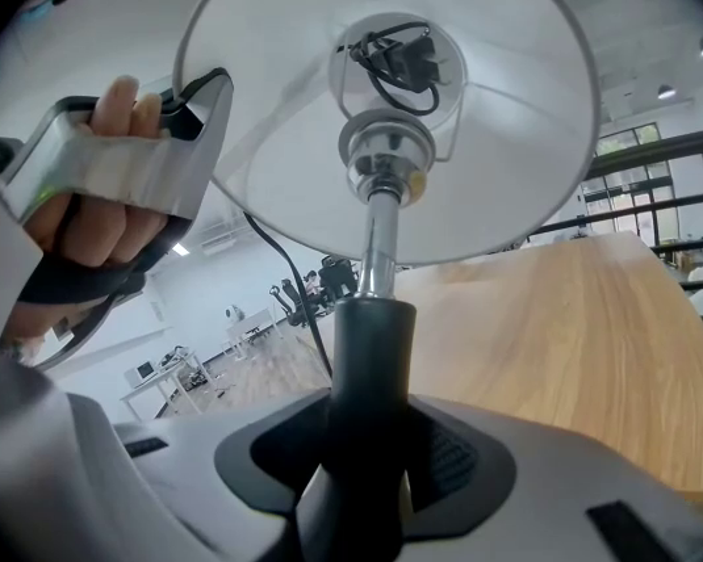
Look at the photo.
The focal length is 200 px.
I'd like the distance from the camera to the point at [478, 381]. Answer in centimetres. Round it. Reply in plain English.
Roughly 24 cm from the viewpoint.
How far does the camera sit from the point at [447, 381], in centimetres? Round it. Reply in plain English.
About 28 cm.
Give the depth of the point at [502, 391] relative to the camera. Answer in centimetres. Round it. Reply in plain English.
20 cm or so.
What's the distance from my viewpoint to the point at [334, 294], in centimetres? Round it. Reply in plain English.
Somewhere near 315 cm.
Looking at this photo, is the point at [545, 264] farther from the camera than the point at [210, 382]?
no
